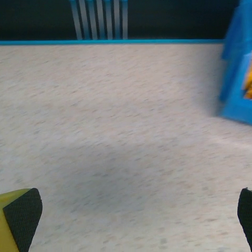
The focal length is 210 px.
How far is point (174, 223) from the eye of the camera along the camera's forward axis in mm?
236

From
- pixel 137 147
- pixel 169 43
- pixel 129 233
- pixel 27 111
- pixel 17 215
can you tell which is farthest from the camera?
pixel 169 43

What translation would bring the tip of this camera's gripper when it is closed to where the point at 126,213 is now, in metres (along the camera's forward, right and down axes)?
(0.150, -0.006, 0.071)

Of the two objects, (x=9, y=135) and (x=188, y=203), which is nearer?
(x=188, y=203)

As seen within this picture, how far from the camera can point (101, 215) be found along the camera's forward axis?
9.57 inches

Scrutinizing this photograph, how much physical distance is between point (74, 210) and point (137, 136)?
0.133 m

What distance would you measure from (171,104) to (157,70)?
9.7 centimetres

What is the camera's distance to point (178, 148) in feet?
0.980

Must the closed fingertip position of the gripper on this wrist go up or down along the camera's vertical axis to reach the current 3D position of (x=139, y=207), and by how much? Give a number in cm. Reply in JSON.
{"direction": "down", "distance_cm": 6.5}

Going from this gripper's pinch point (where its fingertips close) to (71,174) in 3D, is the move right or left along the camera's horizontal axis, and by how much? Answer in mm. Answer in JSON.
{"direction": "left", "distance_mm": 78}

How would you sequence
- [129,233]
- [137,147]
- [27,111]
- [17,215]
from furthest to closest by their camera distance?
1. [27,111]
2. [137,147]
3. [129,233]
4. [17,215]

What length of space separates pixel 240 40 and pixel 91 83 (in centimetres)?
26.3

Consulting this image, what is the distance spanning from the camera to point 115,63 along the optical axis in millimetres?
428

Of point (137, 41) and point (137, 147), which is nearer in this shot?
point (137, 147)

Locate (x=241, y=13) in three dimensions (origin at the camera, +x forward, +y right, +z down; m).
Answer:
(0.344, 0.202, -0.197)

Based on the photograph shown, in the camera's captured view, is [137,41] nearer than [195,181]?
No

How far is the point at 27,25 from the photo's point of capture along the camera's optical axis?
48.0 centimetres

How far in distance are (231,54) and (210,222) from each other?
32.2 cm

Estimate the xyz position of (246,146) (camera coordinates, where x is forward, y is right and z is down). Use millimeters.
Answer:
(299, 182, 32)

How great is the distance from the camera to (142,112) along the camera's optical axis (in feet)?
1.123

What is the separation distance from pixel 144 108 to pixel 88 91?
0.353ft

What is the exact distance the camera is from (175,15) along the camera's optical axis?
47.6 cm

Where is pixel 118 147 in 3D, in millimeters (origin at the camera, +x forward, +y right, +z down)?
(300, -11, 32)

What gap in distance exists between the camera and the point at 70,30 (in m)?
0.491

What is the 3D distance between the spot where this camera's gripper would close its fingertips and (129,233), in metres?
0.163

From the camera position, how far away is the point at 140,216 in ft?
0.791

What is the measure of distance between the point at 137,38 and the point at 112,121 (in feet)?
0.940
